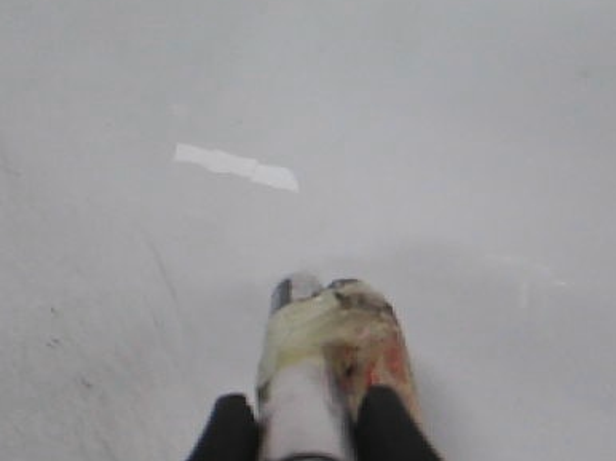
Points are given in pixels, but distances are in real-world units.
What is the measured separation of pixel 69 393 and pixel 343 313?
0.527ft

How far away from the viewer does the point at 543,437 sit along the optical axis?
0.628 ft

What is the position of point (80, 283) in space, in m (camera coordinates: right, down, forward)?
(-0.077, 0.018, 0.263)

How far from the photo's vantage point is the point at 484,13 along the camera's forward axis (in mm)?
198

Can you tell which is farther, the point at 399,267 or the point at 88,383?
the point at 88,383

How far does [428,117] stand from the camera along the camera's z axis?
20.5 cm

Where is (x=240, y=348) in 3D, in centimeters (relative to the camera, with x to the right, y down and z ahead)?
(-2.0, 3.5, 23.4)

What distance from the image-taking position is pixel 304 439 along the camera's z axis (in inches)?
3.65

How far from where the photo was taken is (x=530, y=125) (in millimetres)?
193

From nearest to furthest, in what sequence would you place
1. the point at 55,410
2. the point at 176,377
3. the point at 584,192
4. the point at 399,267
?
1. the point at 584,192
2. the point at 399,267
3. the point at 176,377
4. the point at 55,410

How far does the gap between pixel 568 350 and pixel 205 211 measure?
0.113 metres

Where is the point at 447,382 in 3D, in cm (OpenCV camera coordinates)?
(3.6, 3.9, 20.3)

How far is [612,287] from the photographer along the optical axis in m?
0.184

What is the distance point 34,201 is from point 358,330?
176mm

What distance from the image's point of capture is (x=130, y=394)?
0.833 feet

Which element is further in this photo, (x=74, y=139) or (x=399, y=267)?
(x=74, y=139)

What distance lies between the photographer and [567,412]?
18.9 centimetres

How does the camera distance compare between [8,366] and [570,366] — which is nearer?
[570,366]

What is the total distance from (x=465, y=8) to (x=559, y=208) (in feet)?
0.184

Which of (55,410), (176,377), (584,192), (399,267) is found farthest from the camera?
(55,410)

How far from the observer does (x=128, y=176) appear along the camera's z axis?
0.253 meters

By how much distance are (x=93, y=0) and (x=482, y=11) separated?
0.132 meters

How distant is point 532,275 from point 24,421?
186 mm
